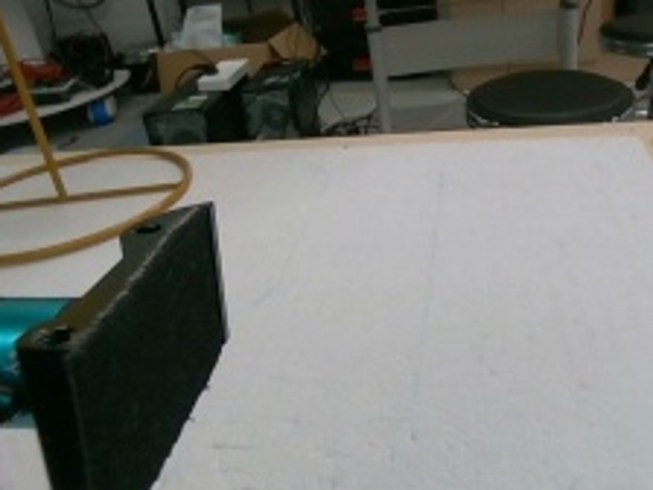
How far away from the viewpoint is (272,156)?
1.486ft

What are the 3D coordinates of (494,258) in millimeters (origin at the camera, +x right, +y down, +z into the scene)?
(80, 6, 294)

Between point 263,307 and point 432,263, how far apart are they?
80mm

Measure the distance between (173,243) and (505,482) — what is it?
0.463 feet

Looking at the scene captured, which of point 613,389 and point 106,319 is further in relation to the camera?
point 613,389

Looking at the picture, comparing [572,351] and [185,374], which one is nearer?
[185,374]

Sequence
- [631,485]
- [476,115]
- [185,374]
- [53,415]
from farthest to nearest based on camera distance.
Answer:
[476,115]
[631,485]
[185,374]
[53,415]

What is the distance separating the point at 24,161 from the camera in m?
0.548

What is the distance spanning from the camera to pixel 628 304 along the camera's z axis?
0.245 m

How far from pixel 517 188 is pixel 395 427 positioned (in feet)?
0.615

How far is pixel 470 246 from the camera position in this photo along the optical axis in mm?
306

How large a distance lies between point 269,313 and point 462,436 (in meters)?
0.111

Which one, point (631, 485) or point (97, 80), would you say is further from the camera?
point (97, 80)

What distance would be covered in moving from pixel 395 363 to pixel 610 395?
78 mm

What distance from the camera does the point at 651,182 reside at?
1.094 ft

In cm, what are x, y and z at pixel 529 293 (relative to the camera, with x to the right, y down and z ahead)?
(8.7, 2.1, 26.5)

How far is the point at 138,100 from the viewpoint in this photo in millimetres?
3141

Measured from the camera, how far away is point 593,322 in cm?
24.1

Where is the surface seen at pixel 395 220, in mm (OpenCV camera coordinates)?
(38, -14, 343)

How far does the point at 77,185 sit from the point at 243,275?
0.198 metres

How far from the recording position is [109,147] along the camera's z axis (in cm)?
258.8

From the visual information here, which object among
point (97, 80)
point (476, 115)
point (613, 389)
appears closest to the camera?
point (613, 389)

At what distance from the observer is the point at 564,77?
4.035 ft
